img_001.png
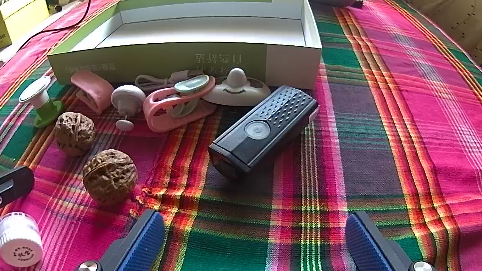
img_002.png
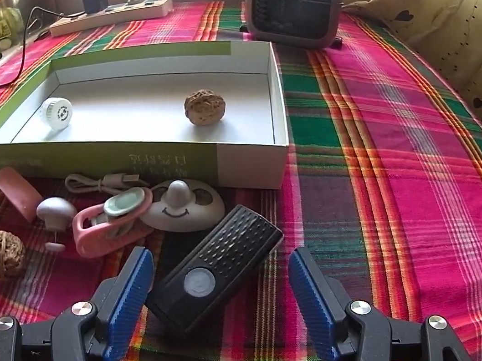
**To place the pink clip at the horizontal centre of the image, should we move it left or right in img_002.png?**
right

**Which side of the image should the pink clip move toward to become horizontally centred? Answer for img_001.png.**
right

